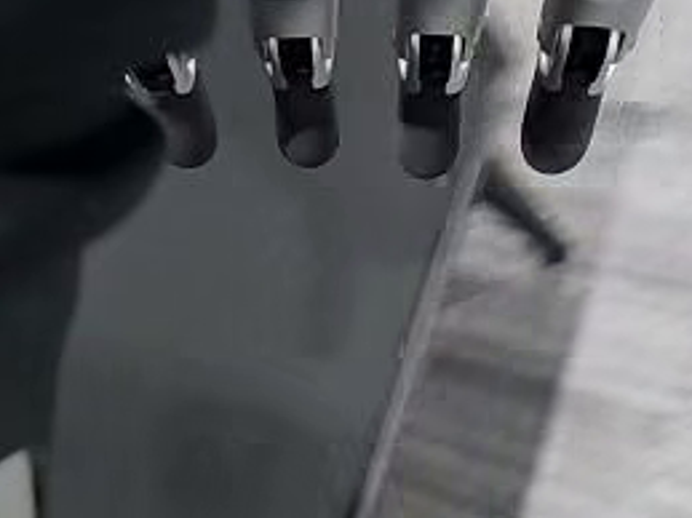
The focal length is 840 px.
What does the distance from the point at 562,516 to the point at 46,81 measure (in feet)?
2.038

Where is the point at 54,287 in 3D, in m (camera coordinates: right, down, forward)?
(-0.025, 0.003, 0.072)

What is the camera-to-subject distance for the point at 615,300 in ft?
2.156

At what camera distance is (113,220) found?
0.248 feet

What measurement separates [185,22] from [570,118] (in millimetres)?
114

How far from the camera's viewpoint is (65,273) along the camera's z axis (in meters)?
0.073

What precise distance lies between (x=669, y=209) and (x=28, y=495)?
650mm

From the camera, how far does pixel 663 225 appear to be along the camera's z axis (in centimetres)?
65.9

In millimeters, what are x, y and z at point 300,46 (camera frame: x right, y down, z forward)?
(-9, -41, 172)

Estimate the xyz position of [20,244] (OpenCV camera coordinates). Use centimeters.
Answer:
(-2.5, -0.1, 6.6)

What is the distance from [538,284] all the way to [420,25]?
56.0 centimetres

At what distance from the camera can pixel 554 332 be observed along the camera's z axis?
67.4cm

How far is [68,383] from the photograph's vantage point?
279 millimetres

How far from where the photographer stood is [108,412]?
0.294 m

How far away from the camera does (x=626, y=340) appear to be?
64.1cm

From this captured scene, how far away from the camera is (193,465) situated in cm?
33.1

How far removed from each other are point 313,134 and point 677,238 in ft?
1.734
